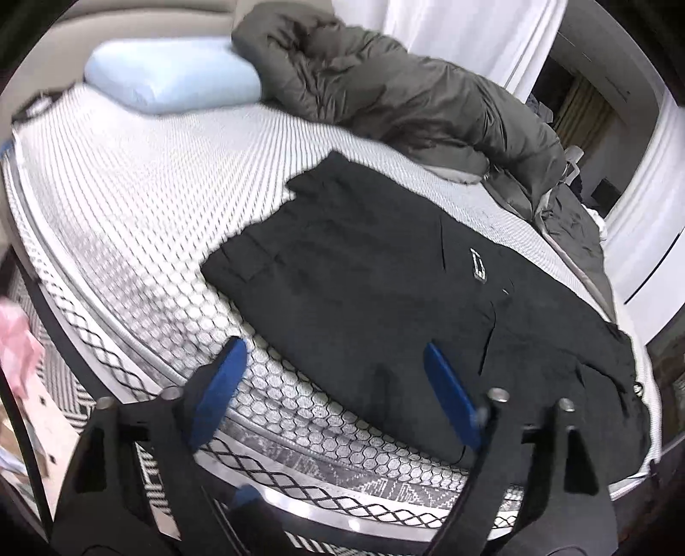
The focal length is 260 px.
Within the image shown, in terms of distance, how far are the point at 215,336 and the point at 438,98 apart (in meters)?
0.618

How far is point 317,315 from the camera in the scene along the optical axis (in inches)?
6.78

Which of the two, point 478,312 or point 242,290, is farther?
point 478,312

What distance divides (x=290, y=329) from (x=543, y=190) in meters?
0.846

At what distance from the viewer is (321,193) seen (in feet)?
0.947

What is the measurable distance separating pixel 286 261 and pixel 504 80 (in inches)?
73.25

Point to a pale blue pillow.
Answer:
(171, 72)

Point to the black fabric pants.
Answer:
(385, 274)

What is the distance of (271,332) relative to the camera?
151 mm

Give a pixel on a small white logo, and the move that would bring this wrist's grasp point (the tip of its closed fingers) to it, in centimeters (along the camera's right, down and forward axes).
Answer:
(477, 264), offset (18.7, -4.6, 18.2)

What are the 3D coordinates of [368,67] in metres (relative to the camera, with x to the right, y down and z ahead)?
(0.073, -0.456, 0.450)

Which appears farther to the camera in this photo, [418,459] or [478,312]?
[478,312]

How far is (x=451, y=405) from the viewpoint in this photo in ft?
0.254

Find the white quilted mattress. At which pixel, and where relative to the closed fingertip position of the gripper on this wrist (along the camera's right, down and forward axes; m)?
[128, 205], offset (-0.184, -0.095, 0.045)

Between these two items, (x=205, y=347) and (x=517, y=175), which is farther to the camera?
(x=517, y=175)

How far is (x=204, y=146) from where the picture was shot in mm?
297

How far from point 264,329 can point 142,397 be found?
0.084 metres

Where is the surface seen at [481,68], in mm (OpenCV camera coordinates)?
(926, -1298, 1095)

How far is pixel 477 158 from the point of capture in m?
0.610

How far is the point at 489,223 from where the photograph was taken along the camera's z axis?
51.1 cm

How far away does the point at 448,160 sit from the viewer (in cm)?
57.4
